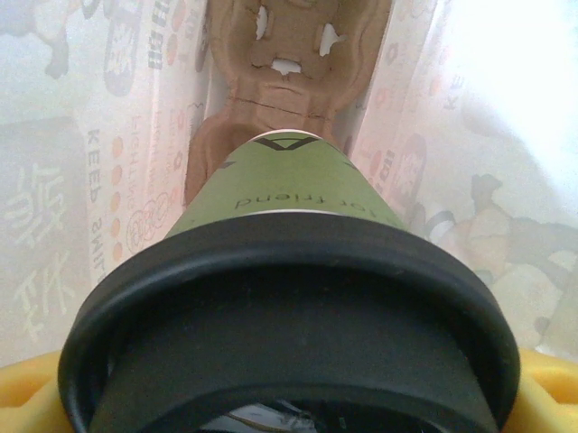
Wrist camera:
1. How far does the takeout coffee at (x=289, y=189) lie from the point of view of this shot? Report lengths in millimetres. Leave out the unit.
75
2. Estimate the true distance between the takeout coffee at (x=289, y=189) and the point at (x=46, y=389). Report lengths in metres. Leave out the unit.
0.065
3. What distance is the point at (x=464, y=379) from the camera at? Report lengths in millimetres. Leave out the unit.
56
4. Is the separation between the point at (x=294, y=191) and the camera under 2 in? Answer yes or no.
no
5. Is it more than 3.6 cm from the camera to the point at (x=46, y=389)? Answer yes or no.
yes
